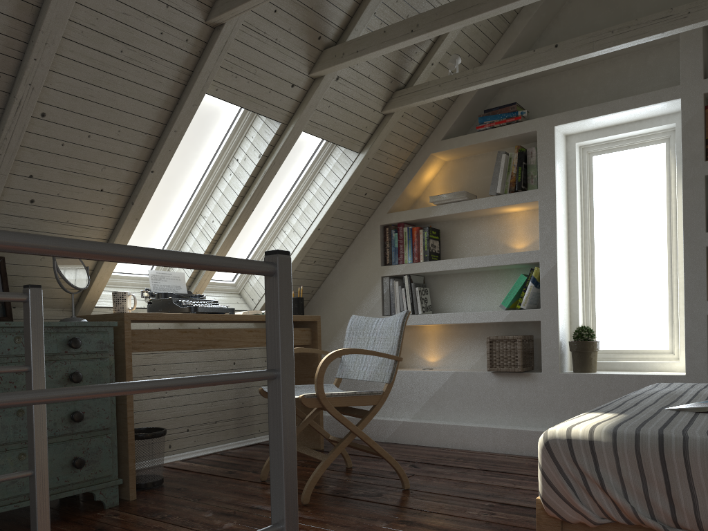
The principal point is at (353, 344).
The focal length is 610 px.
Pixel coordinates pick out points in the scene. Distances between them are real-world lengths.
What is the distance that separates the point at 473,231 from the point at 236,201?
1491 mm

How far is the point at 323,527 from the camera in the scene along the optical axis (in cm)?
217

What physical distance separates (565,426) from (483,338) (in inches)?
90.6

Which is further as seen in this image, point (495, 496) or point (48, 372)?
point (495, 496)

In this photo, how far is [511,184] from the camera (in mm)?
3417

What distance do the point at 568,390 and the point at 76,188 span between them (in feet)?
8.41

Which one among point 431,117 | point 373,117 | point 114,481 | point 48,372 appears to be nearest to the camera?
point 48,372

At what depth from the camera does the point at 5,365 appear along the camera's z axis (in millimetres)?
2165

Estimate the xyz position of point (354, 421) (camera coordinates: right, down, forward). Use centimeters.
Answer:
(0, 50, 399)

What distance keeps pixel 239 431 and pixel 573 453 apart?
276 centimetres

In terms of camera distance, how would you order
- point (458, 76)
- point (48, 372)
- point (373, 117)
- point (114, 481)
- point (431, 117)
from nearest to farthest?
point (48, 372), point (114, 481), point (458, 76), point (373, 117), point (431, 117)

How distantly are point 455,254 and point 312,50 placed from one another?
1.59 m

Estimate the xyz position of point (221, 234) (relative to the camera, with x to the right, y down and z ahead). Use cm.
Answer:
(-70, -58, 322)

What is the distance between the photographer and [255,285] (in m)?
3.91

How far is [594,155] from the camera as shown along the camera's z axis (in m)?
3.43

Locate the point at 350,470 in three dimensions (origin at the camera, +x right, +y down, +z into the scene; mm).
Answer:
(-19, 635, 3066)

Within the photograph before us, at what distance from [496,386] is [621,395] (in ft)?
2.22

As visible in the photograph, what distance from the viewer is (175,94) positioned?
244 centimetres

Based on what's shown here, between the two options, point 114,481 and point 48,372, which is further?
point 114,481

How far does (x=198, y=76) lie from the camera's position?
2.40 m

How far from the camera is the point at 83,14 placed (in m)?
2.01

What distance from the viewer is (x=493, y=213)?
11.9 feet

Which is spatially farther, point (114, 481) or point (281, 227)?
point (281, 227)
